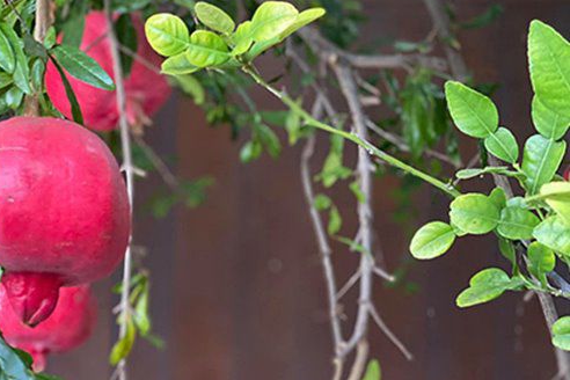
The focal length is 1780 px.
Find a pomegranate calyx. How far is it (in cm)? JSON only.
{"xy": [31, 294], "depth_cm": 82.5}
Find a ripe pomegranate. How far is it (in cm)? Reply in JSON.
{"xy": [35, 207], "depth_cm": 78.5}
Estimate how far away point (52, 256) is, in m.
0.80
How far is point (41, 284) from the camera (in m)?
0.82
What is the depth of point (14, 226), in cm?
78.4
